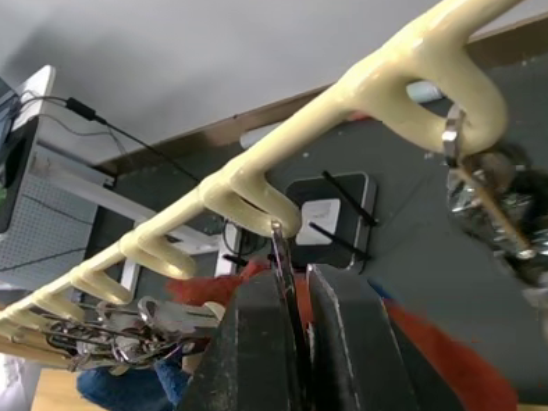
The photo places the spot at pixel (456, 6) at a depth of 7 centimetres.
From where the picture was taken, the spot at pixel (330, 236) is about 111 centimetres away.
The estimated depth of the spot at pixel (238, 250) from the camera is 129 centimetres.
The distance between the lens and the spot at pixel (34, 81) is 113 centimetres.
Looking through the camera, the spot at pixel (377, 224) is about 113 centimetres away.
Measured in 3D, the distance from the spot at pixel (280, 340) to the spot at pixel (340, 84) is 4 centimetres.
